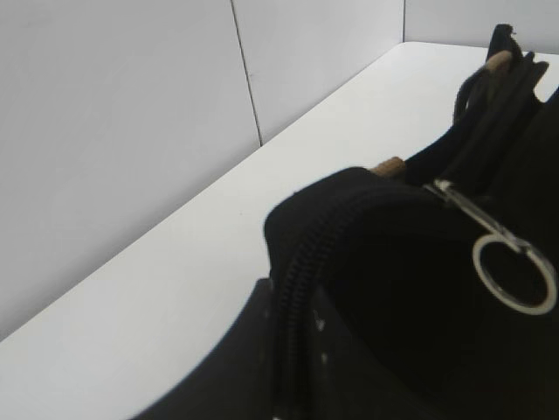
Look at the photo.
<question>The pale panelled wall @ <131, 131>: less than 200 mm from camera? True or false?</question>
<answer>false</answer>
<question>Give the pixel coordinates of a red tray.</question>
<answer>I can't spot any red tray.</answer>
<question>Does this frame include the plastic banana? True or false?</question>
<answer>false</answer>
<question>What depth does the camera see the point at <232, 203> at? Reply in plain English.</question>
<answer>Relative to the camera, the point at <232, 203> sits at a depth of 487 mm.</answer>
